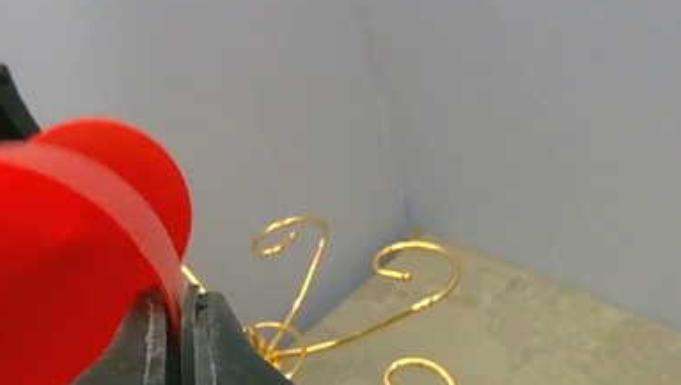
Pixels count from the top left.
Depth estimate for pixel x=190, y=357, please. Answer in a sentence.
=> It's 0.10 m away.
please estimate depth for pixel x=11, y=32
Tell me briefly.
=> Depth: 0.63 m.
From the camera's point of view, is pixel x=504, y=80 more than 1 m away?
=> nope
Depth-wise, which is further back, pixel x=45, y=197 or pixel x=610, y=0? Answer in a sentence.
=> My answer is pixel x=610, y=0.
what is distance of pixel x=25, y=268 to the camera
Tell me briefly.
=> Close to 0.12 m.
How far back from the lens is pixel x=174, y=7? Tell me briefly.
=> Depth: 0.74 m.
